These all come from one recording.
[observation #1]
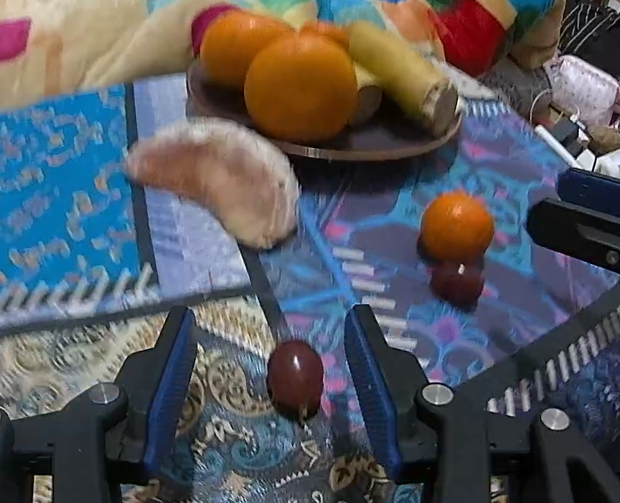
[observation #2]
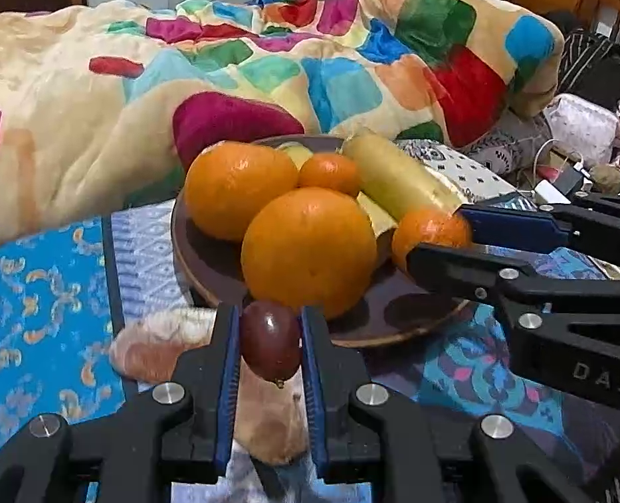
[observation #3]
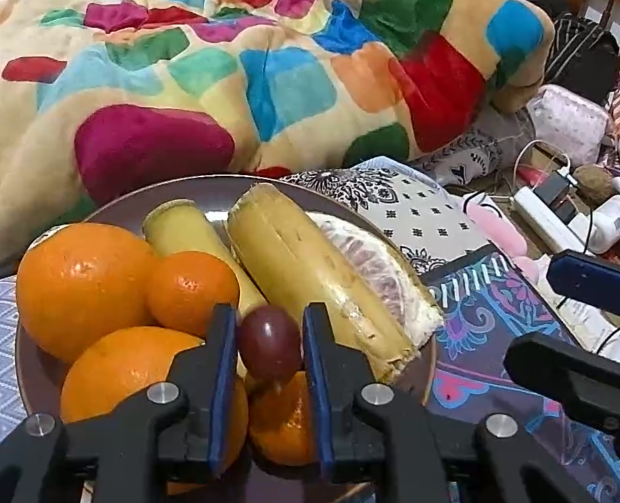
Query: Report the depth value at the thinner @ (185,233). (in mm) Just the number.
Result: 186
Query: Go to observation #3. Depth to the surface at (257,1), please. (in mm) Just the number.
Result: 794
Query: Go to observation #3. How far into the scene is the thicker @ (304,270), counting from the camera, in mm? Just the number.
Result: 158
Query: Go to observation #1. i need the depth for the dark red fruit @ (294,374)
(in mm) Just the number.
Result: 136
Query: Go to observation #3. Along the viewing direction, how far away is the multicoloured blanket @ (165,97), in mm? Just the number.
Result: 385
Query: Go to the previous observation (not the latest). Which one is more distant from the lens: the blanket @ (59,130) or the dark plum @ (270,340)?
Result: blanket
